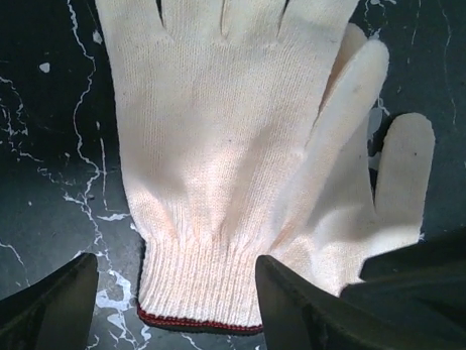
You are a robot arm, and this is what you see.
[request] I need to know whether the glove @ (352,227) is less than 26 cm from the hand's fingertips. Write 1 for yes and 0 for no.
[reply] 1
